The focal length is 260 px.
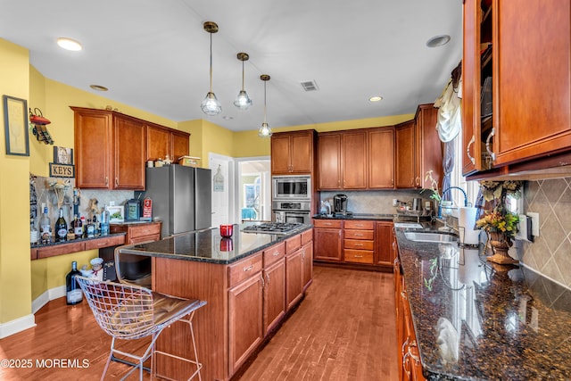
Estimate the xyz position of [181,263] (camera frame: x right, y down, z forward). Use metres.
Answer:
(-0.69, 0.48, 1.71)

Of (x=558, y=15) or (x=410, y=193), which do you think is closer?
(x=558, y=15)

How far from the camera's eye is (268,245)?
2037mm

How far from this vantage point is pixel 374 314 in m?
2.72

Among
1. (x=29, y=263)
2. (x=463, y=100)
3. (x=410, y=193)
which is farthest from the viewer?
(x=410, y=193)

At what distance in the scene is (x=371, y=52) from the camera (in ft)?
8.20

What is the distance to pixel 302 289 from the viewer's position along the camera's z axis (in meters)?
2.91

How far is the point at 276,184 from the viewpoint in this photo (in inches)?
189

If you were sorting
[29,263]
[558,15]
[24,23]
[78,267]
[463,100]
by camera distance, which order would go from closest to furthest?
[558,15], [463,100], [24,23], [29,263], [78,267]

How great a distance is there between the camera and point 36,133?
2.88 meters

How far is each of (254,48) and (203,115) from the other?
7.95ft

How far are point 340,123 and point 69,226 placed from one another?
4424 mm

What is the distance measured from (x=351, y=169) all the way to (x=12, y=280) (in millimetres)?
4439

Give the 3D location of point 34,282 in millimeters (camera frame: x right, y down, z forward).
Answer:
(-2747, 1005, 2836)

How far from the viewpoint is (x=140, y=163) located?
3.88 metres

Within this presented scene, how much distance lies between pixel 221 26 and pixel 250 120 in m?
2.64

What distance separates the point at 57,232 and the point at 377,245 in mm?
4282

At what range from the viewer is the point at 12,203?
235cm

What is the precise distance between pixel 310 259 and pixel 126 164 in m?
2.88

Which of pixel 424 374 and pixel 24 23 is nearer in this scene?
pixel 424 374

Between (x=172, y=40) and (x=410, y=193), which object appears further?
(x=410, y=193)

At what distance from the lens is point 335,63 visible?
2.73 m

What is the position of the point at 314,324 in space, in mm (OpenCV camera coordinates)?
(283, 1304, 2527)
